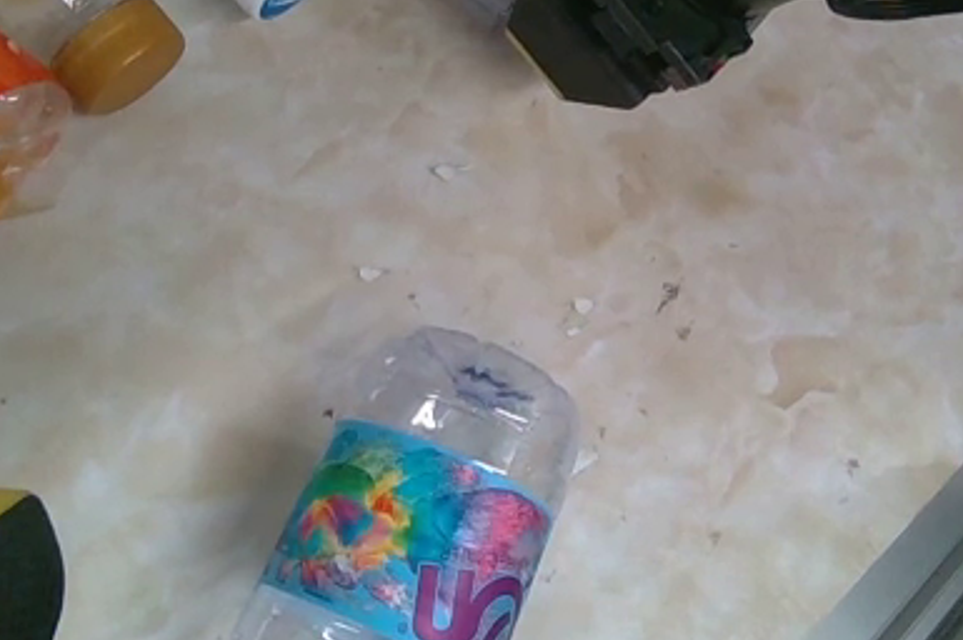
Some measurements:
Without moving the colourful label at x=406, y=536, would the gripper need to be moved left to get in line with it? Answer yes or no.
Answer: yes
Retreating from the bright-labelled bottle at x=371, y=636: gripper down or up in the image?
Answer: up
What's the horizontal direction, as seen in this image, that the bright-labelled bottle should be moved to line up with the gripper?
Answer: right
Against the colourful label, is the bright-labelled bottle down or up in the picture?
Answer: down
